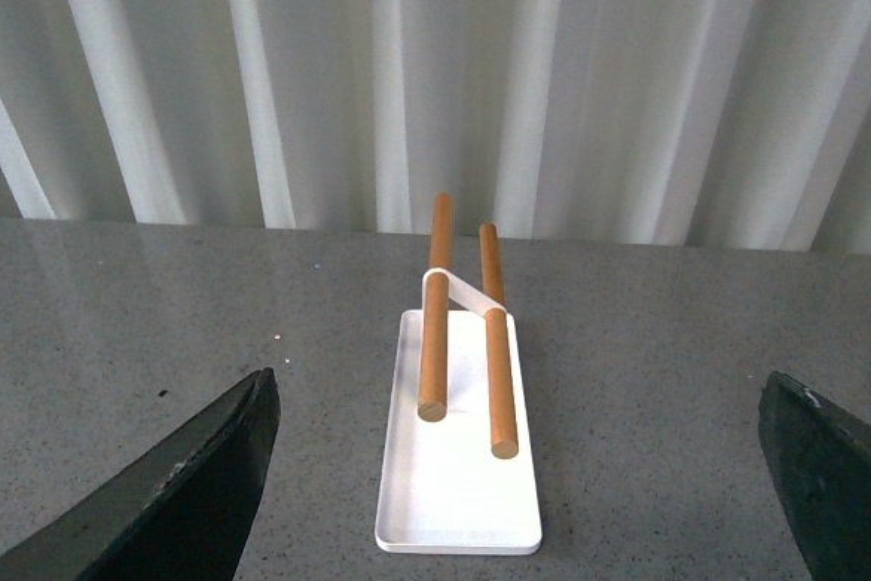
wrist cam: the white tray at (451,498) above or below the jaws' center line, how far
Tell me briefly.
Answer:
Around 10.4 inches down, I think.
gripper pushed 4.3 inches where it points... still short of the white tray at (451,498)?
Answer:
Yes.
